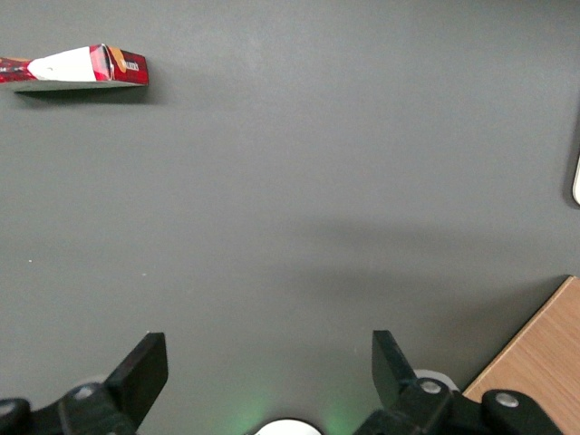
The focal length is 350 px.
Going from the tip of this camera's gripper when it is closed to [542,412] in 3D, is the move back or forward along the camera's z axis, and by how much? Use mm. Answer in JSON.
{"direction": "back", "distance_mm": 72}

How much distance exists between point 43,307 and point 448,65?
2.573ft

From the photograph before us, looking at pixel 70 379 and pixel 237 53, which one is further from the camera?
pixel 70 379

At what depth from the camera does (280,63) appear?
0.503 metres

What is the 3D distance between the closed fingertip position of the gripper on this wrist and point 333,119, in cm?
41.6

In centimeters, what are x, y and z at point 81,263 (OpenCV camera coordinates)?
(-36.7, 7.1, 60.7)

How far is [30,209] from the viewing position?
586mm

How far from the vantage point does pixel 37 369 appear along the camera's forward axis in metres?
0.673

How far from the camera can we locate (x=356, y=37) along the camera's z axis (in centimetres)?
48.8

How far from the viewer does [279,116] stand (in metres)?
0.522

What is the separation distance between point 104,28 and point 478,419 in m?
0.617

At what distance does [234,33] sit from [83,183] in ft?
1.101

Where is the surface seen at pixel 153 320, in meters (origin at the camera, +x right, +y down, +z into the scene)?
(-0.249, 0.176, 0.628)

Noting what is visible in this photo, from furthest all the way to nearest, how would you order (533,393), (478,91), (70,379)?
(70,379)
(533,393)
(478,91)

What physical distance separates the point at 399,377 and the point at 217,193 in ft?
1.582

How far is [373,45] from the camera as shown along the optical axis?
48.9 centimetres

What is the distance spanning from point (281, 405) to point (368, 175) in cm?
45.6

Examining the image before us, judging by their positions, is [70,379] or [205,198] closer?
[205,198]

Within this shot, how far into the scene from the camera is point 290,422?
2.150ft

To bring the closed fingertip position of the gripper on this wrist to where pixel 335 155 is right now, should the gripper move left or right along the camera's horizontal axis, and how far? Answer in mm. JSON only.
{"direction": "right", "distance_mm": 78}

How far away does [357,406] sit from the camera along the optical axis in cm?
65.0

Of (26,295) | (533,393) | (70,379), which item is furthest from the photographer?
(70,379)

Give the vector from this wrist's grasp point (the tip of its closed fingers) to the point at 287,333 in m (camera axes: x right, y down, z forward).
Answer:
(0.004, 0.143, 0.455)

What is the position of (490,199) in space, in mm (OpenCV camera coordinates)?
(304, -34, 536)

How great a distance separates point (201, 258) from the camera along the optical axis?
59.1 centimetres

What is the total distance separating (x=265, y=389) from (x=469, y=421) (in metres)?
0.620

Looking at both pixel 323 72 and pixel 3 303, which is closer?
pixel 323 72
